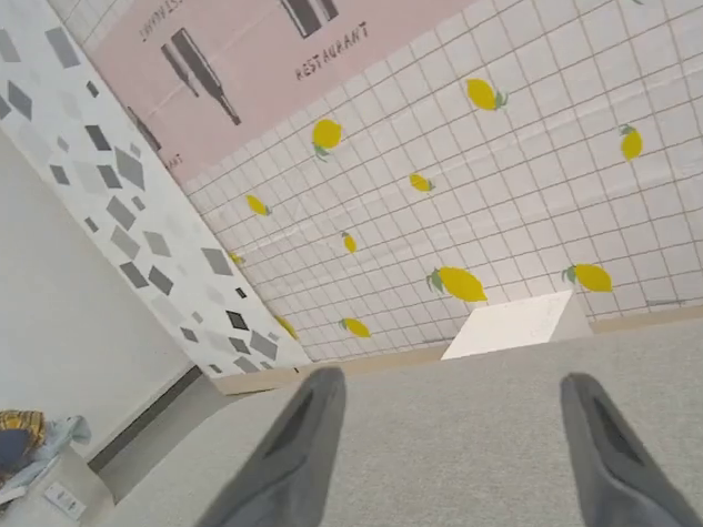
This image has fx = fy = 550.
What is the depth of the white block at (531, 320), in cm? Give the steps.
Real size ≈ 23.7 cm
Opposite edges: (457, 333), (582, 312)
Size in the image = √((582 − 457)² + (333 − 312)²) = 127 px
Depth = focal length × real size / size in the image = 550 × 23.7 / 127 = 102.6 cm
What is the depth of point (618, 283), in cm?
92.7
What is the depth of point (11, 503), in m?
1.314
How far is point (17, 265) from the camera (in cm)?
170.5
